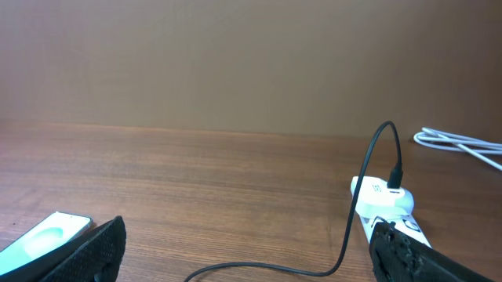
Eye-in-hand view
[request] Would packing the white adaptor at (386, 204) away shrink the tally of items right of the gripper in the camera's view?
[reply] Yes
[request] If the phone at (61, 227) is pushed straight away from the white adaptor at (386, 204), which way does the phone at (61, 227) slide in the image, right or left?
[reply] Left
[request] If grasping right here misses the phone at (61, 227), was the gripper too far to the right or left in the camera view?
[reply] Right
